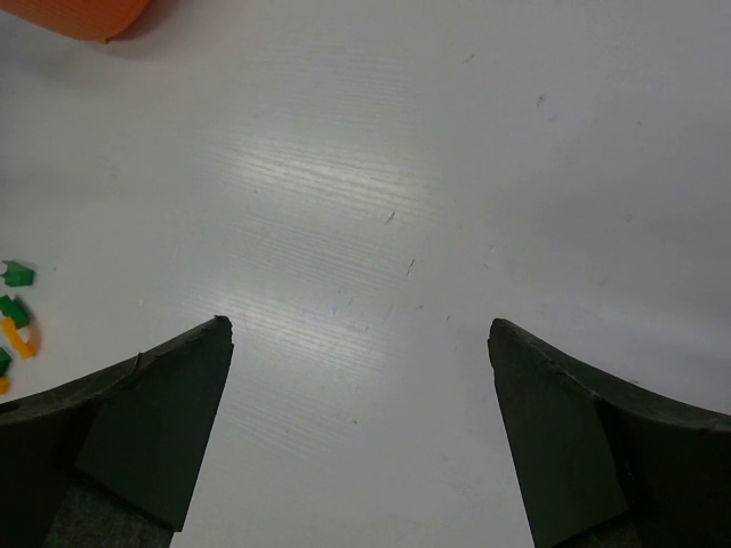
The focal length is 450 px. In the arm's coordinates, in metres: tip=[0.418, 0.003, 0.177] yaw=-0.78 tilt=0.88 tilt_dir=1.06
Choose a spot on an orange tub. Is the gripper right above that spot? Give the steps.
Orange tub: pixel (82, 19)
Where the gripper would land: (445, 290)
Gap right in the picture ≈ -0.265 m
Gap up in the picture ≈ 0.202 m
Picture right, in the arm's axes = (cos(yaw), sin(yaw)) = (cos(-0.78), sin(-0.78)) = (0.711, -0.703)
Picture up, in the arm's axes = (-sin(yaw), cos(yaw)) = (0.703, 0.711)
Move = gap right × picture right + gap up × picture up = -0.265 × (0.711, -0.703) + 0.202 × (0.703, 0.711) = (-0.046, 0.330) m
Target = tip + move = (0.418, 0.003) + (-0.046, 0.330) = (0.372, 0.333) m
Distance to move = √((-0.046)² + 0.330²) = 0.333 m
Lined up (within 0.02 m)? 0.333 ≥ 0.02, so no
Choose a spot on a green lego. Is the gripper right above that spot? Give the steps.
Green lego: pixel (18, 274)
Where the gripper would land: (445, 290)
Gap right in the picture ≈ -0.400 m
Gap up in the picture ≈ 0.006 m
Picture right, in the arm's axes = (cos(yaw), sin(yaw)) = (cos(-0.78), sin(-0.78)) = (0.711, -0.703)
Picture up, in the arm's axes = (-sin(yaw), cos(yaw)) = (0.703, 0.711)
Move = gap right × picture right + gap up × picture up = -0.400 × (0.711, -0.703) + 0.006 × (0.703, 0.711) = (-0.280, 0.285) m
Target = tip + move = (0.418, 0.003) + (-0.280, 0.285) = (0.138, 0.288) m
Distance to move = √((-0.280)² + 0.285²) = 0.400 m
Lined up (within 0.02 m)? 0.400 ≥ 0.02, so no
